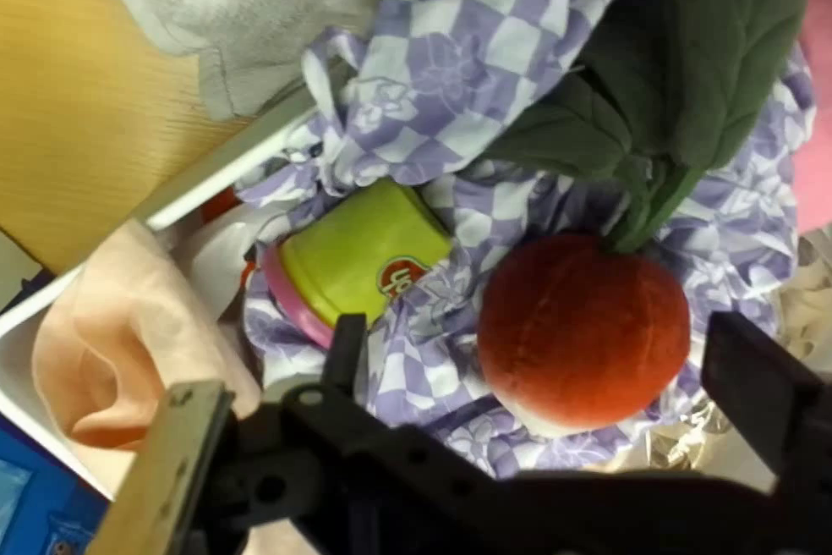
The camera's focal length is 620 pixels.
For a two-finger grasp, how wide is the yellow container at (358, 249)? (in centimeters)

about 4 cm

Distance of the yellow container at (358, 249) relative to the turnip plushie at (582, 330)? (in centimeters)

about 8 cm

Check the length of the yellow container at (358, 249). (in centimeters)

about 6 cm

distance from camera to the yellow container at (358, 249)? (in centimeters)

about 21 cm

